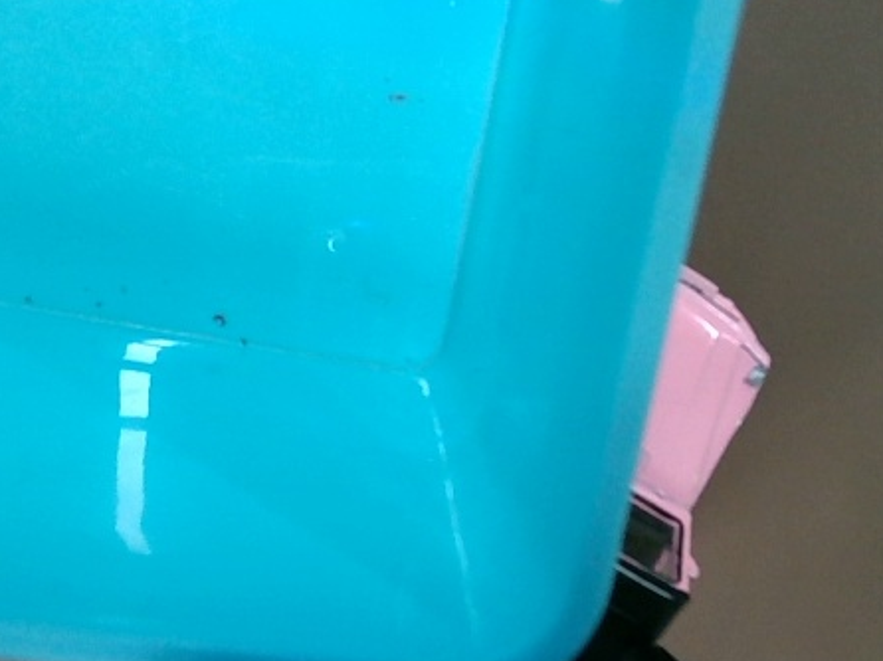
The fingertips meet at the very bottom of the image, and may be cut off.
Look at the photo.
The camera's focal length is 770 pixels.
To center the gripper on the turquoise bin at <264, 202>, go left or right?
My answer: left.
